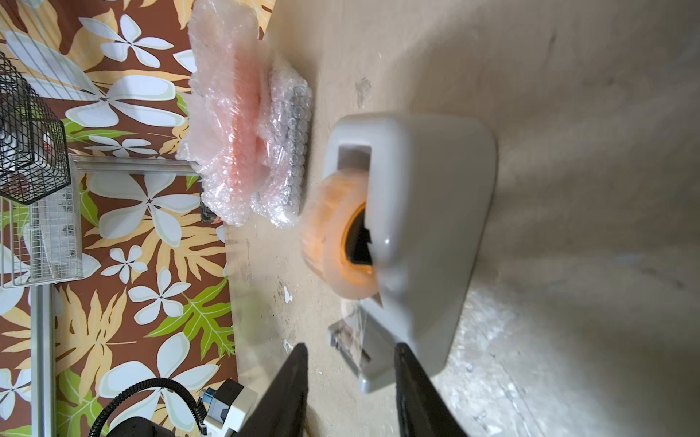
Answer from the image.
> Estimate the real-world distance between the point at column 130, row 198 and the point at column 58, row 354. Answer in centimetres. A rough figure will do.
39 cm
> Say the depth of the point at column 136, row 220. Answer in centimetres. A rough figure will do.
The point at column 136, row 220 sits about 72 cm away.
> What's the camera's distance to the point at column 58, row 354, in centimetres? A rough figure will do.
60 cm.
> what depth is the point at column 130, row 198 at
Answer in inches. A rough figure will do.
28 in from the camera.
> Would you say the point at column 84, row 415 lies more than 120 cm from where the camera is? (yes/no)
No.
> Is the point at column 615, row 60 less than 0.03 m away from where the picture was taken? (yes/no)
No.
